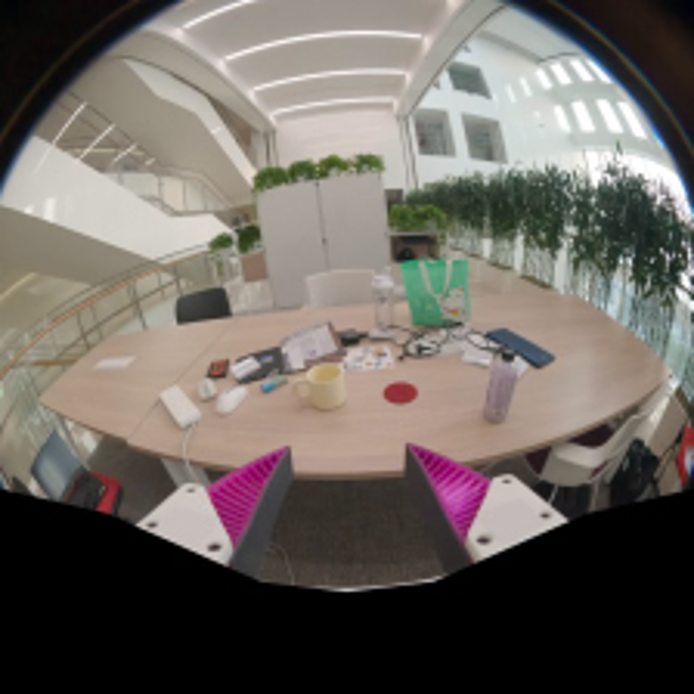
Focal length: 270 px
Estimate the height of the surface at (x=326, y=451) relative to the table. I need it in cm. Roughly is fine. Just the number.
0

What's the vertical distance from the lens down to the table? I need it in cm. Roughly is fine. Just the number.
44

